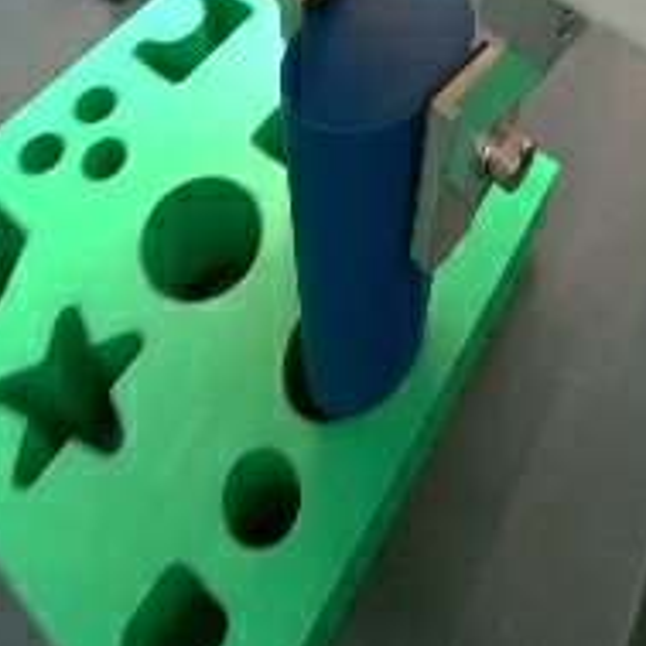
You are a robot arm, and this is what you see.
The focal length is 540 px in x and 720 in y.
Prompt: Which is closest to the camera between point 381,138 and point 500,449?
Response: Point 381,138 is the nearer one.

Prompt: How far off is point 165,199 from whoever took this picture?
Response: Approximately 9.7 inches.

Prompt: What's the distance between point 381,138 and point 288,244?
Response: That's roughly 4.8 inches.

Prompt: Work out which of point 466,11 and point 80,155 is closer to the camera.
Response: Point 466,11 is nearer the lens.

